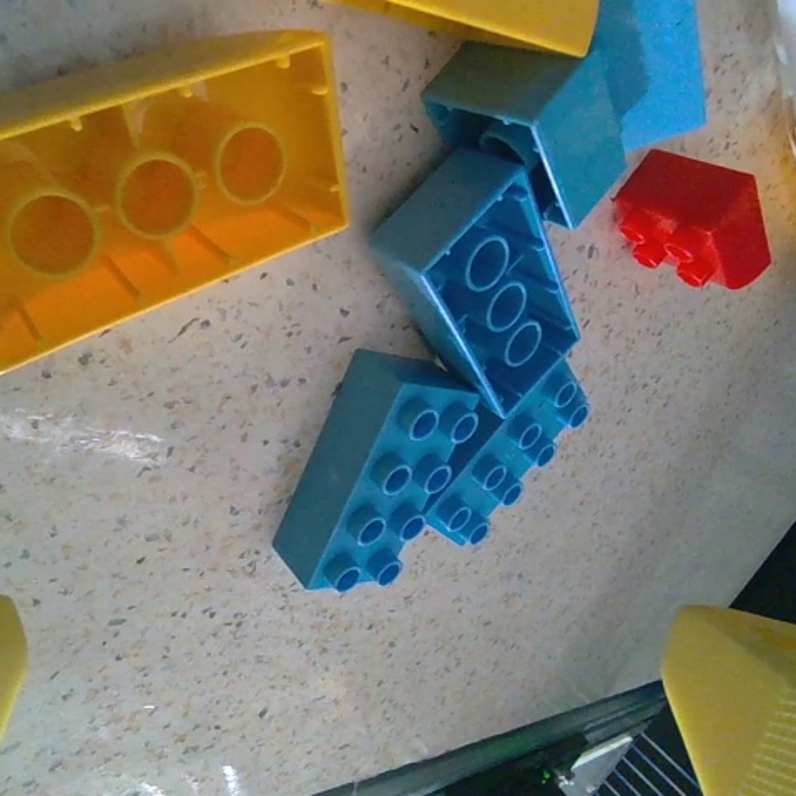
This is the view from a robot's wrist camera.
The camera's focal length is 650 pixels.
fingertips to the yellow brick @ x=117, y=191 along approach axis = 1.0 inches.
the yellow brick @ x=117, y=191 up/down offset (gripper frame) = 2.3 inches up.
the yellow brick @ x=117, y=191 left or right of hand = Left.
